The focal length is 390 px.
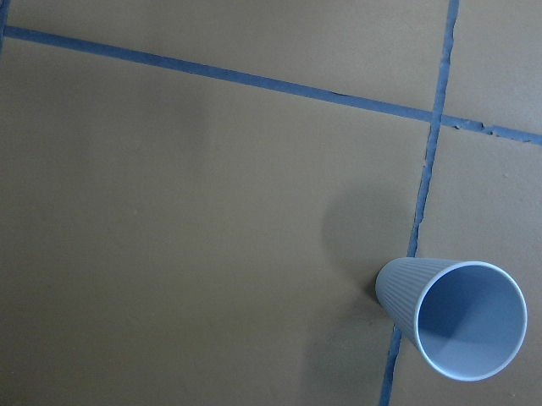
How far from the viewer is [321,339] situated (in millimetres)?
369

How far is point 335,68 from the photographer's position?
365 mm

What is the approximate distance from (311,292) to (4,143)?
0.984ft

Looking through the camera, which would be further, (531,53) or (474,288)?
(531,53)

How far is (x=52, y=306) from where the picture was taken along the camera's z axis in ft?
1.129

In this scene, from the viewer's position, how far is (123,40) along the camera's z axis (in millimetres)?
346

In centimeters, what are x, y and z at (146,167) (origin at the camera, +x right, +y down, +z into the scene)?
(-11.0, -3.3, 35.0)

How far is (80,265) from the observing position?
346 millimetres

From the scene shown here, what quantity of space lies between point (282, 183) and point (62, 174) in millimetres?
193

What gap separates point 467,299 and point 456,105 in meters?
0.182

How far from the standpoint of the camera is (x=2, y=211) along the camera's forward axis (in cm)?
33.9

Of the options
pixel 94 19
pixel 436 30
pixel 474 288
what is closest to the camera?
pixel 474 288

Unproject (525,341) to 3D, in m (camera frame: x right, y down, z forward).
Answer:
(0.252, 0.135, 0.389)

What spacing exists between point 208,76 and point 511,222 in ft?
1.055

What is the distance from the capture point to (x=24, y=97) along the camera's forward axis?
33.8 cm

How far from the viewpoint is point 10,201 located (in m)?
0.339

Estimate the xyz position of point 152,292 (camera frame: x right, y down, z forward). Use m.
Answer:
(-0.106, 0.078, 0.352)

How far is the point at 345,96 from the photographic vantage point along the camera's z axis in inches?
14.43

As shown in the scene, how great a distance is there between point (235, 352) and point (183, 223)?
0.127 metres

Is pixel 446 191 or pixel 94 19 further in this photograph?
pixel 446 191

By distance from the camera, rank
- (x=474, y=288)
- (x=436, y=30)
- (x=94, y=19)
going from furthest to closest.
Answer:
(x=436, y=30) > (x=94, y=19) > (x=474, y=288)

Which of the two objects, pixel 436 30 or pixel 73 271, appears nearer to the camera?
pixel 73 271

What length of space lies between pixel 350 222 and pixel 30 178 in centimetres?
28.6
